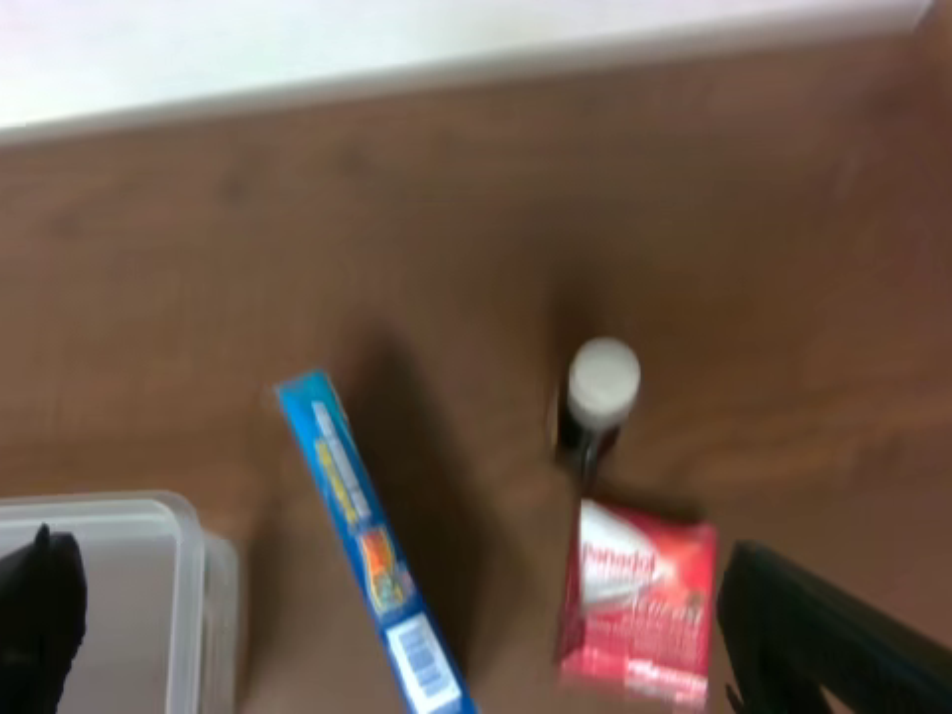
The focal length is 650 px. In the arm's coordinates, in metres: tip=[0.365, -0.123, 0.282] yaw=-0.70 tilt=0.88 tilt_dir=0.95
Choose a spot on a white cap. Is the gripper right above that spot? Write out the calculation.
White cap: at (607, 365)
Spot straight below the gripper: (446, 637)
Offset right in the image ≈ 0.076 m
Offset up in the image ≈ 0.112 m
Image right, in the arm's axes = (cos(yaw), sin(yaw)) = (cos(-0.70), sin(-0.70)) = (0.765, -0.644)
Image up, in the arm's axes = (-sin(yaw), cos(yaw)) = (0.644, 0.765)
Move = offset right × image right + offset up × image up = 0.076 × (0.765, -0.644) + 0.112 × (0.644, 0.765) = (0.130, 0.037) m
Goal = tip + move = (0.365, -0.123) + (0.130, 0.037) = (0.495, -0.086) m
Distance to move = √(0.130² + 0.037²) = 0.135 m
Lined up (within 0.02 m)? 0.135 ≥ 0.02, so no
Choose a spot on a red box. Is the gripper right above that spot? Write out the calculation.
Red box: at (633, 643)
Spot straight below the gripper: (446, 637)
Offset right in the image ≈ 0.089 m
Offset up in the image ≈ -0.001 m
Image right, in the arm's axes = (cos(yaw), sin(yaw)) = (cos(-0.70), sin(-0.70)) = (0.765, -0.644)
Image up, in the arm's axes = (-sin(yaw), cos(yaw)) = (0.644, 0.765)
Move = offset right × image right + offset up × image up = 0.089 × (0.765, -0.644) + (-0.001) × (0.644, 0.765) = (0.067, -0.058) m
Goal = tip + move = (0.365, -0.123) + (0.067, -0.058) = (0.432, -0.181) m
Distance to move = √(0.067² + (-0.058)²) = 0.089 m
Lined up (within 0.02 m)? 0.089 ≥ 0.02, so no
